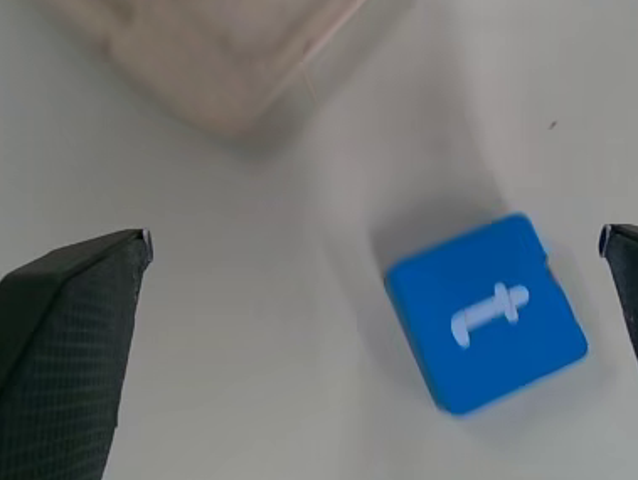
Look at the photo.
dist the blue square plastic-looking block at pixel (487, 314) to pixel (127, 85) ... 0.089 m.
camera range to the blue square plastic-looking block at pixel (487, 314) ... 0.130 m.
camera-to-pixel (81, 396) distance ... 0.080 m.
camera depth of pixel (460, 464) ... 0.138 m.
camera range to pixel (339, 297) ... 0.145 m.
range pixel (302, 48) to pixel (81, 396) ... 0.092 m.
